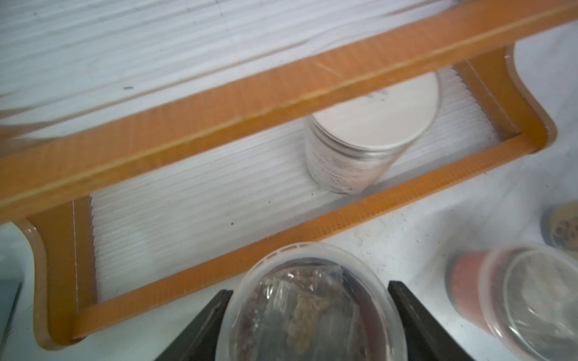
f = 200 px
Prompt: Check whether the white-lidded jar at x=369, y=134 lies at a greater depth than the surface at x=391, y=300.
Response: yes

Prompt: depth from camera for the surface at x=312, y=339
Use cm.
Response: approximately 7.4 cm

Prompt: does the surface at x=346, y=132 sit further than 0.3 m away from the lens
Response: no

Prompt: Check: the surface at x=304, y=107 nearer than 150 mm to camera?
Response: yes

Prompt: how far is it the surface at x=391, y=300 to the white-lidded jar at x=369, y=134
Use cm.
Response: approximately 7.6 cm

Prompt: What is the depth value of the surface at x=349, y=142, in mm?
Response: approximately 113 mm

